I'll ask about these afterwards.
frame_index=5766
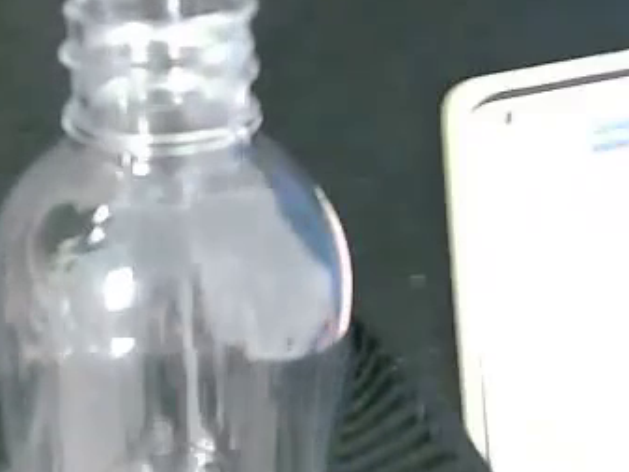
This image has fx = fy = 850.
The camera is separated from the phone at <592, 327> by 24.0 cm.
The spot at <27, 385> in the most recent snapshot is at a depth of 10.7 cm.
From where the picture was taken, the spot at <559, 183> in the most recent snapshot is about 22.6 cm away.
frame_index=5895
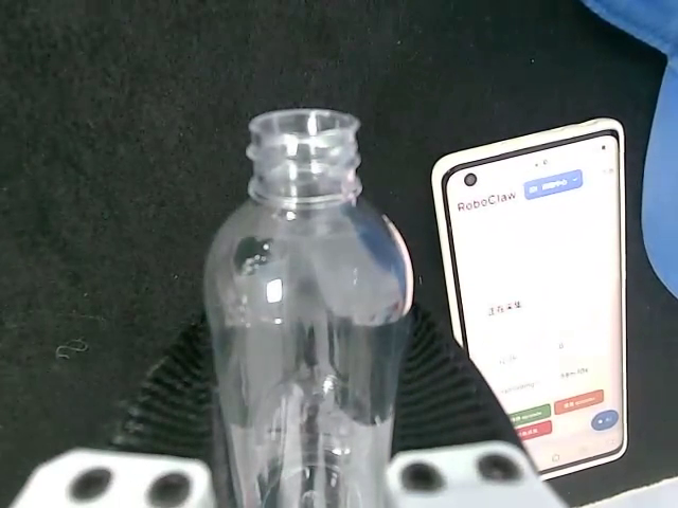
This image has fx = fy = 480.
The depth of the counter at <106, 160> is 17.4 cm.
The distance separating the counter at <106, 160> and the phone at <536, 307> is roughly 18.1 cm.
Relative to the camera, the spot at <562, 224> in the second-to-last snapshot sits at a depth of 23.0 cm.
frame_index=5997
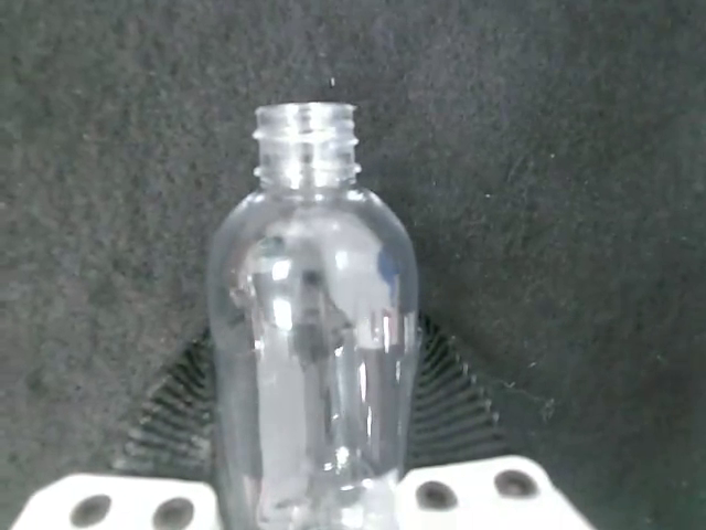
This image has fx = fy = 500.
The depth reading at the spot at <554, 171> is 12.2 cm.
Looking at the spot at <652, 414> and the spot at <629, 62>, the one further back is the spot at <652, 414>.
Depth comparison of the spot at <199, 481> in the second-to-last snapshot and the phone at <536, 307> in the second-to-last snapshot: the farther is the phone at <536, 307> in the second-to-last snapshot.
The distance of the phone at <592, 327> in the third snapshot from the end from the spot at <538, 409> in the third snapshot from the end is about 2.7 cm.
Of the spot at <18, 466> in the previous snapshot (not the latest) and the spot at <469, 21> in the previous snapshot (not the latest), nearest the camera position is the spot at <469, 21> in the previous snapshot (not the latest).
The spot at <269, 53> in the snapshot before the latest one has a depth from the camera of 17.2 cm.
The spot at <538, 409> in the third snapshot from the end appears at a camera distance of 24.1 cm.
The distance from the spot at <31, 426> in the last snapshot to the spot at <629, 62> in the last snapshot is 17.0 cm.
